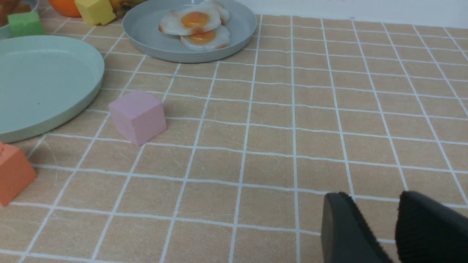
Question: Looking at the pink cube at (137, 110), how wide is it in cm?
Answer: I'd put it at 5.1 cm.

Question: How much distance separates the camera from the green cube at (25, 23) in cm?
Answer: Estimated at 41.7 cm.

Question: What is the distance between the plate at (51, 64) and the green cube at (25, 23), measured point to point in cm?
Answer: ~7.0 cm

